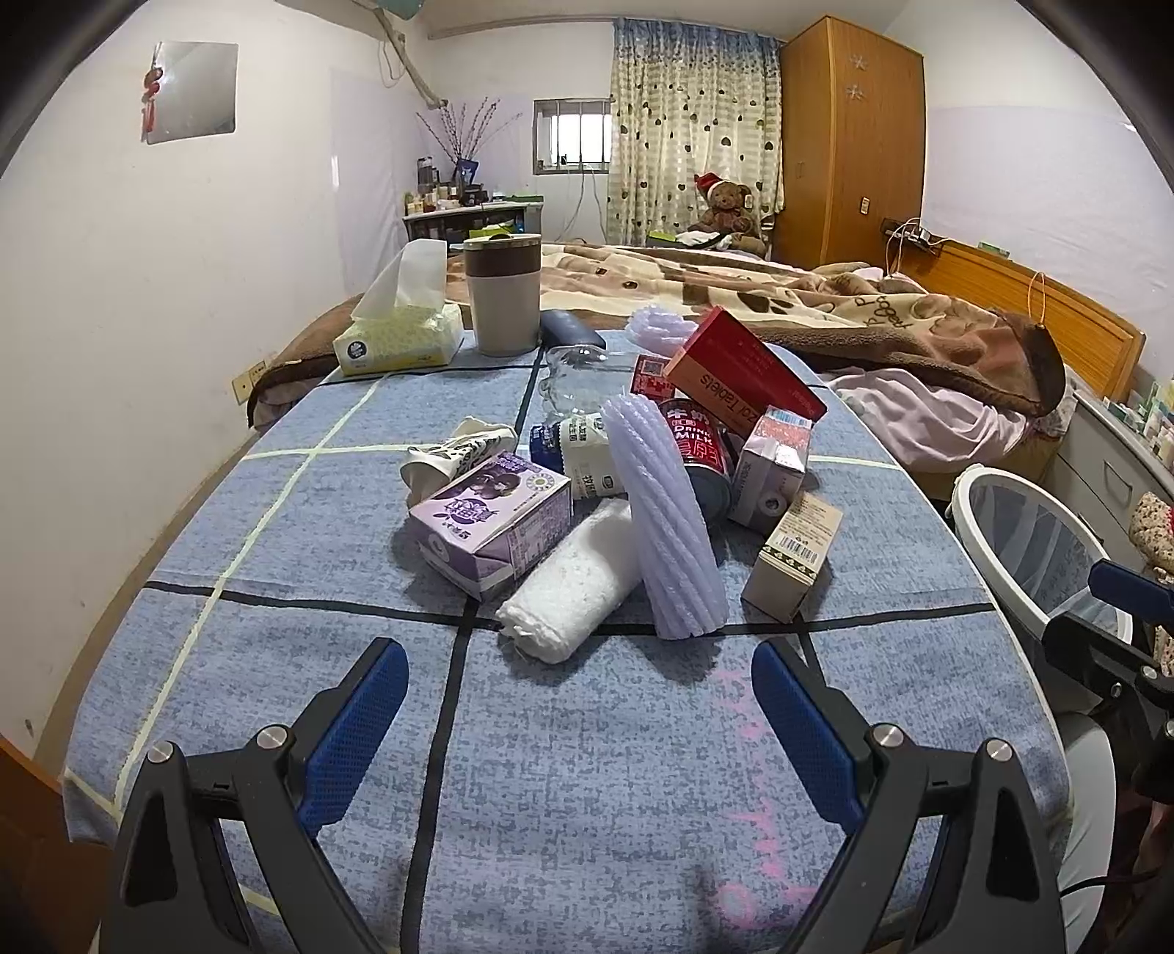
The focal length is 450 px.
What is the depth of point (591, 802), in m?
0.138
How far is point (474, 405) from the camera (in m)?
0.374
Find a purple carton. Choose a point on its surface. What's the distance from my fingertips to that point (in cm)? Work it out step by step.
Where the fingertips would meet: at (581, 633), depth ≈ 13.1 cm
Purple carton: at (492, 522), depth ≈ 20.7 cm
Forward = object depth - fingertip depth = 20.7 - 13.1 = 7.6 cm
Right of the fingertips ≈ -4.1 cm
Down from the fingertips ≈ -3.2 cm
Straight-line distance = sqrt(forward^2 + right^2 + down^2) = sqrt(7.6^2 + (-4.1)^2 + (-3.2)^2) = 9.2 cm
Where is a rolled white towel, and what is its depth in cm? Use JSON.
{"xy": [573, 580], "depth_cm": 19.7}
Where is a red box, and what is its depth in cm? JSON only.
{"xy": [742, 375], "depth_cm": 26.7}
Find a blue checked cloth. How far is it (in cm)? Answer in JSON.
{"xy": [588, 808], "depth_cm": 13.7}
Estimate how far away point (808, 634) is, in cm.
19.6
